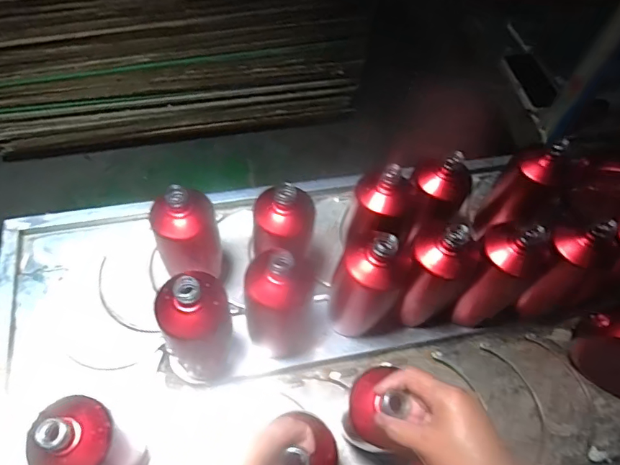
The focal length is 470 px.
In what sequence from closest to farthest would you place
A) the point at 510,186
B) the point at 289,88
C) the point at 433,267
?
1. the point at 433,267
2. the point at 510,186
3. the point at 289,88

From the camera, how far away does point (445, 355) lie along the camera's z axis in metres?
0.683

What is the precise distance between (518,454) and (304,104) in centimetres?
130.3

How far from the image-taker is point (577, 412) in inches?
26.19

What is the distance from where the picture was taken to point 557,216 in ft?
2.648

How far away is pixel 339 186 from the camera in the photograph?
808 mm

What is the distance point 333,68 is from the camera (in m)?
1.561

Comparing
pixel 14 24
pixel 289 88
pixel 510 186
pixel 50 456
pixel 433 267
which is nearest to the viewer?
pixel 50 456

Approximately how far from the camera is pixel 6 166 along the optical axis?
151.8 centimetres

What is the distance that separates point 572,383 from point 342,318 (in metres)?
0.338

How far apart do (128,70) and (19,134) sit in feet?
1.389

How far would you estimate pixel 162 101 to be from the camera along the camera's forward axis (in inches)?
59.19

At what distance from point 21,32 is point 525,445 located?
4.638 feet

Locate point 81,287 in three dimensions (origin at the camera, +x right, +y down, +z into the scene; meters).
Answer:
(-0.348, 0.084, 0.694)

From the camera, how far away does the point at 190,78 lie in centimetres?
147.9

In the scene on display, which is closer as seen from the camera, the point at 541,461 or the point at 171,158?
the point at 541,461

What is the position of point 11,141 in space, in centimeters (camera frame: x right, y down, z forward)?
(-96.4, -29.4, 146.5)

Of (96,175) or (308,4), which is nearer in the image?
(308,4)

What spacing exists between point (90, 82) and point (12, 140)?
1.105ft

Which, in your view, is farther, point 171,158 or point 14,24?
point 171,158

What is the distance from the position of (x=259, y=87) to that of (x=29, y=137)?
76.7 cm

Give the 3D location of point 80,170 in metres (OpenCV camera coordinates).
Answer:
(-0.820, -0.220, 1.630)

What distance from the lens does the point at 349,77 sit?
1607 millimetres
